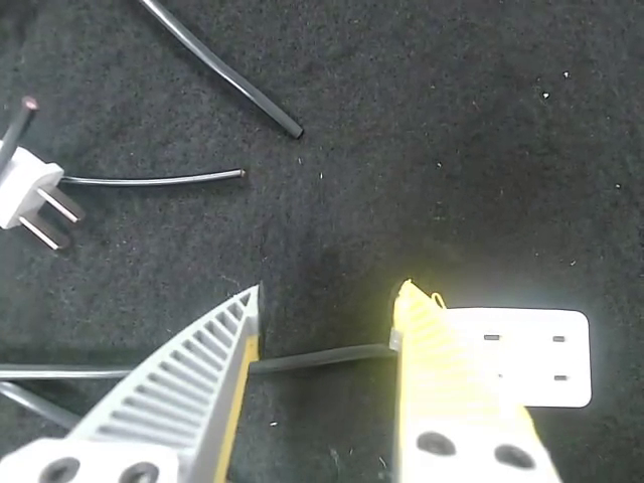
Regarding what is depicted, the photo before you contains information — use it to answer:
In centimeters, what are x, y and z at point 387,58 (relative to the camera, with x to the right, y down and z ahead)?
(2.9, -6.7, 17.5)

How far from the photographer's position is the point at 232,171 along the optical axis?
0.529ft

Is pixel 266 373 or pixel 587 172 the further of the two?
pixel 587 172

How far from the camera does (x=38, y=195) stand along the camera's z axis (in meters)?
0.143

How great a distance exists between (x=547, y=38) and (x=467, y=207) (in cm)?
7.9

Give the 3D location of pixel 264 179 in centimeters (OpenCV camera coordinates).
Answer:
(-1.6, -2.0, 16.3)

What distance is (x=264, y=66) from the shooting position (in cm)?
17.0

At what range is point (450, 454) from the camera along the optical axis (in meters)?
0.077

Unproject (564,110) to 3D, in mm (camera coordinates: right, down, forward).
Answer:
(98, -48, 178)

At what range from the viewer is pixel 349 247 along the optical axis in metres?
0.162

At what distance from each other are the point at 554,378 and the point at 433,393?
76 mm

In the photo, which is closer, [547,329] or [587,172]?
[547,329]

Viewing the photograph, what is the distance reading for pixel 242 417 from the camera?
150mm

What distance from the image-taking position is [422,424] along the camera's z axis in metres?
0.082

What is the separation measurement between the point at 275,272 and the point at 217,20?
9.6 centimetres

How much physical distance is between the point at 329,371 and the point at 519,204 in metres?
0.093

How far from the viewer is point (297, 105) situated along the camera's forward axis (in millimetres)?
168

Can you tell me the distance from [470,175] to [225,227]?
0.092 metres

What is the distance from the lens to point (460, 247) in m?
0.166

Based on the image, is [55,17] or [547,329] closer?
[547,329]

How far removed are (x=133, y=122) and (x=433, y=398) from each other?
0.133m
